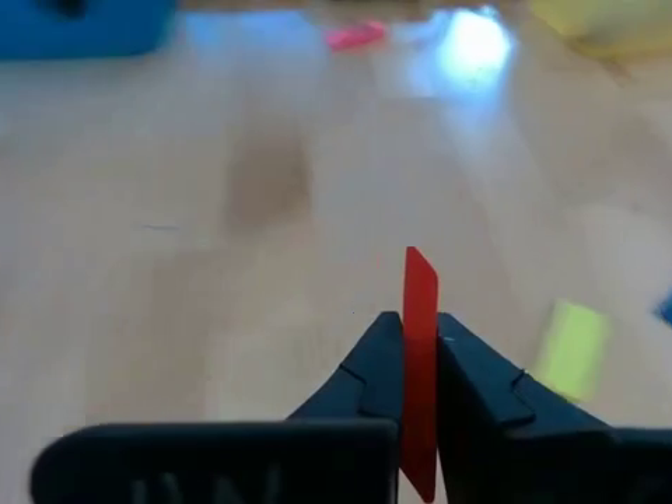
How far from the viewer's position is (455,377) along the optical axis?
74mm

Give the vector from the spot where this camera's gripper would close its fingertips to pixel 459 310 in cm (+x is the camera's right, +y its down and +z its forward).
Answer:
(3.6, 0.7, 9.6)

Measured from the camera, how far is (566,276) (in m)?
0.212

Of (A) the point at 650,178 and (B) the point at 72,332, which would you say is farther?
(A) the point at 650,178

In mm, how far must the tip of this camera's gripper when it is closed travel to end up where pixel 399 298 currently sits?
102

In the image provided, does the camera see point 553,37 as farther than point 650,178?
Yes

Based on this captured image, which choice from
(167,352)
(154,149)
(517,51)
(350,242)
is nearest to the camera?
(167,352)

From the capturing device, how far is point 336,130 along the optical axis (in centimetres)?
29.2

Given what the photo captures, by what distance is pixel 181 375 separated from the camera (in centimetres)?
19.0

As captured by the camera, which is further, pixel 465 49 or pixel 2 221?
pixel 465 49

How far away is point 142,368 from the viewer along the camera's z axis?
0.634ft

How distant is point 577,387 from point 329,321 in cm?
10.6

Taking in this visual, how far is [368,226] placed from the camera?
23.9 cm

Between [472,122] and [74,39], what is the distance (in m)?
0.290

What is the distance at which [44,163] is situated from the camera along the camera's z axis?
281mm

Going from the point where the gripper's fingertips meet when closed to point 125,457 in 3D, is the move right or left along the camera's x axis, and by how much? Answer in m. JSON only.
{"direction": "left", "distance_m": 0.037}

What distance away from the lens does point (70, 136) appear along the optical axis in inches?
11.67

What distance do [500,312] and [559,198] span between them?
9.1 centimetres

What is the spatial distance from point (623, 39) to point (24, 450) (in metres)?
0.444

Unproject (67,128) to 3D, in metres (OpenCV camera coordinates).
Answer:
(-0.168, -0.078, 0.302)

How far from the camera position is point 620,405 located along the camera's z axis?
170mm

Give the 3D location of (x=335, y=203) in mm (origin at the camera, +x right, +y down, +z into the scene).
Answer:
(0, -26, 250)

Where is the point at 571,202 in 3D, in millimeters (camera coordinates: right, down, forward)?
(134, -28, 244)

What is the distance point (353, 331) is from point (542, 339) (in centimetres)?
8.3

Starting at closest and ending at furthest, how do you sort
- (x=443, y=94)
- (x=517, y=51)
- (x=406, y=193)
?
(x=406, y=193) < (x=443, y=94) < (x=517, y=51)

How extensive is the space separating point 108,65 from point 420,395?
14.31 inches

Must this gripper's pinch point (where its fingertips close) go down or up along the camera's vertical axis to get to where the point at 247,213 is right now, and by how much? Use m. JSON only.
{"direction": "up", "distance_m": 0.041}
